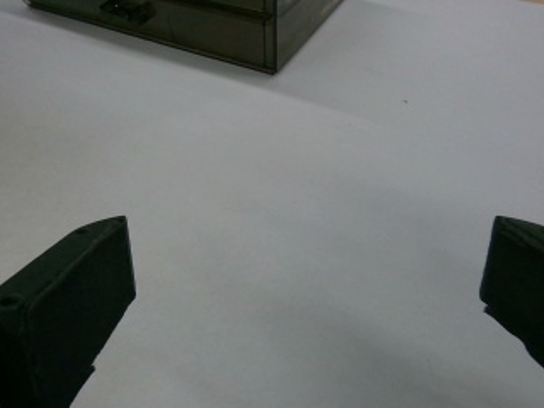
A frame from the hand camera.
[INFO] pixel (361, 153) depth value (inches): 8
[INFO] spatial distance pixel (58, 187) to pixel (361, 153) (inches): 6
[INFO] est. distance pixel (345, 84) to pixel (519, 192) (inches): 4
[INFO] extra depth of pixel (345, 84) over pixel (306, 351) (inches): 4
